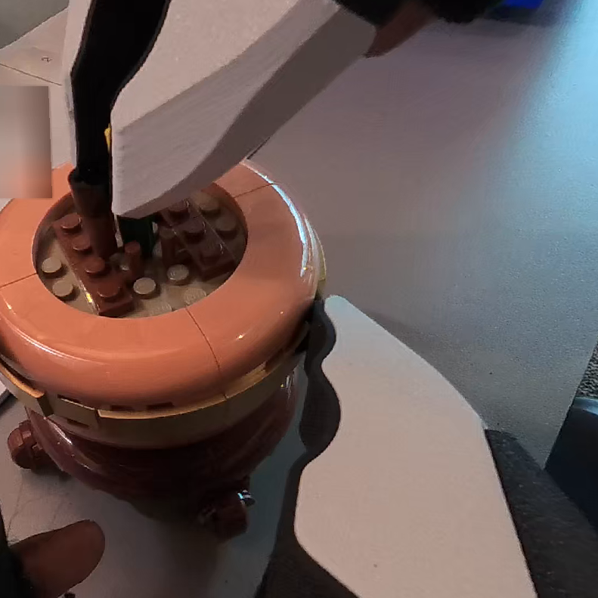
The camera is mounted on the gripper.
What depth does the camera see the surface at (481, 232) at? Use a full sentence.
Answer:
From the look of it, the surface at (481, 232) is 254mm from the camera.
Now find how far the surface at (107, 147) is from the surface at (252, 320). Use a full sentence.
Answer:
The segment joining the surface at (252, 320) and the surface at (107, 147) has a length of 45mm.
Distance to the surface at (546, 5) exceeds distance to the surface at (113, 397) by how much? Use a full sentence.
Answer:
Relative to the camera, the surface at (546, 5) is deeper than the surface at (113, 397) by 272mm.
Range to the surface at (148, 166)? Use a full sentence.
Answer:
Looking through the camera, the surface at (148, 166) is about 104mm away.
